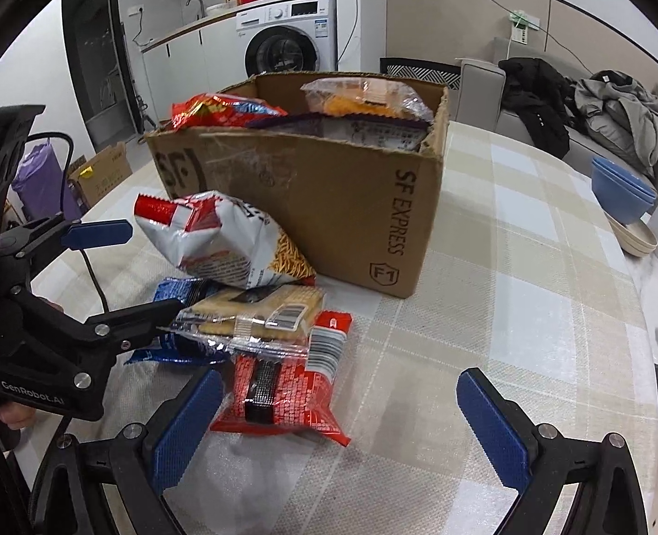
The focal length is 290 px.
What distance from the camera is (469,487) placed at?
94 millimetres

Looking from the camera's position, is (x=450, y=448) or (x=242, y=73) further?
(x=242, y=73)

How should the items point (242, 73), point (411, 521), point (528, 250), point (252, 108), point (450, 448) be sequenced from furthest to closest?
point (242, 73), point (528, 250), point (252, 108), point (450, 448), point (411, 521)

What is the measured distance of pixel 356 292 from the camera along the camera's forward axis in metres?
0.178

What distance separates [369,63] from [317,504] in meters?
1.823

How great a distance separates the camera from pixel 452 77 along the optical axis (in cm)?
147.4

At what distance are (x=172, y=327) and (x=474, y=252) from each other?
8.16 inches

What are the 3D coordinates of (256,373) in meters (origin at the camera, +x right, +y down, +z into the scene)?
(-0.032, 0.045, 0.116)

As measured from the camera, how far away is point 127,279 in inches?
8.27

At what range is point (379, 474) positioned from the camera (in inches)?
4.13

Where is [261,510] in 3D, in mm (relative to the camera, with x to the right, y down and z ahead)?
(-33, 110, 94)

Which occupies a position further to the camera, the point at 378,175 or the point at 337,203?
the point at 337,203

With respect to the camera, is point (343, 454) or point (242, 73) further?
point (242, 73)

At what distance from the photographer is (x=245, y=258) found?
12.8 centimetres

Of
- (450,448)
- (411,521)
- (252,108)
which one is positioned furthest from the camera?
(252,108)

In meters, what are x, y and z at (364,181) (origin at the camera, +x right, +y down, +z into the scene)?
(0.015, -0.038, 0.121)

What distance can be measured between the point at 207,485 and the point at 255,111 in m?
0.206

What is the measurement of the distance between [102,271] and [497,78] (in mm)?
1340

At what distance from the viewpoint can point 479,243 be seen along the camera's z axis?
0.207 metres

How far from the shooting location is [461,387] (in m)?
0.097

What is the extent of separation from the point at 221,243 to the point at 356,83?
9.7 cm

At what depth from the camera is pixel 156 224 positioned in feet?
0.418

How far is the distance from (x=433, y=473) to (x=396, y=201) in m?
0.128
